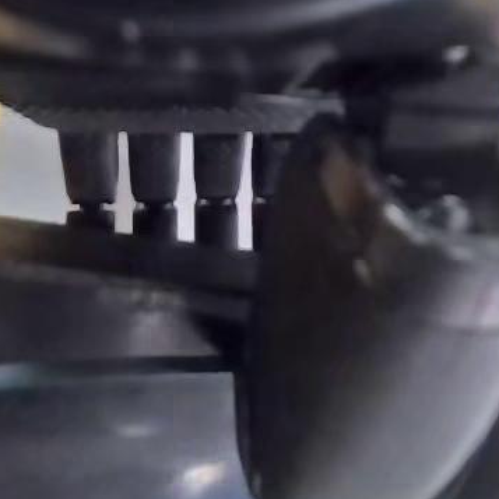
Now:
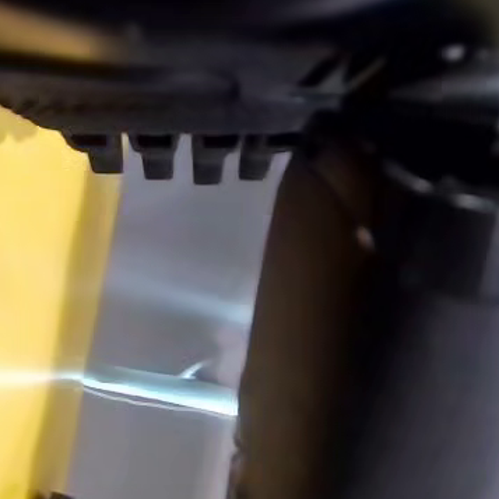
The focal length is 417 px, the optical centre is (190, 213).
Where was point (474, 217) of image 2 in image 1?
on the gripper
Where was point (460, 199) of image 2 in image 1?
on the gripper
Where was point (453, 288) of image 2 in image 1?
on the gripper
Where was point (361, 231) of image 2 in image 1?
on the gripper
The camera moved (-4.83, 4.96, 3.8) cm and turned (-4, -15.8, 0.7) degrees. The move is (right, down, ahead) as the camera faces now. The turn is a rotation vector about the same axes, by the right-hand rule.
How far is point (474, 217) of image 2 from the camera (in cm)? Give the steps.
Same point in image 1: it moves with the camera, so can't triangulate
Depth ≈ 4.0 cm
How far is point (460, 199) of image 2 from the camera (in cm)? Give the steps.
Same point in image 1: it moves with the camera, so can't triangulate
Depth ≈ 4.0 cm
